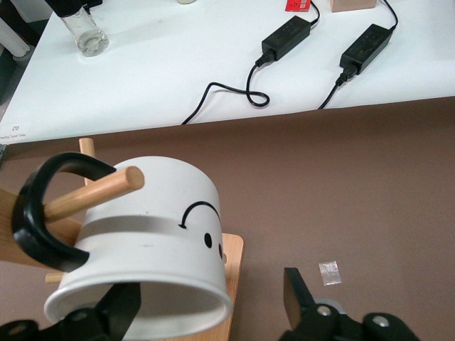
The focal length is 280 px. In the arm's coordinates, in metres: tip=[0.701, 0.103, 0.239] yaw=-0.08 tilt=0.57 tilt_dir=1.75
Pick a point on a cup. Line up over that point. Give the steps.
Cup: pixel (153, 238)
Where the gripper would land: (212, 277)
Offset right in the picture ≈ -0.018 m
Offset up in the picture ≈ 0.015 m
Picture right, in the arm's axes = (cos(yaw), sin(yaw)) = (cos(-0.08), sin(-0.08)) = (0.997, -0.080)
Picture up, in the arm's axes = (-sin(yaw), cos(yaw)) = (0.080, 0.997)
Move = offset right × picture right + offset up × picture up = -0.018 × (0.997, -0.080) + 0.015 × (0.080, 0.997) = (-0.017, 0.016) m
Target = tip + move = (0.701, 0.103) + (-0.017, 0.016) = (0.684, 0.119) m
Length of the move = √((-0.017)² + 0.016²) = 0.023 m
Lined up to begin with (within 0.02 m)? 0.023 ≥ 0.02, so no
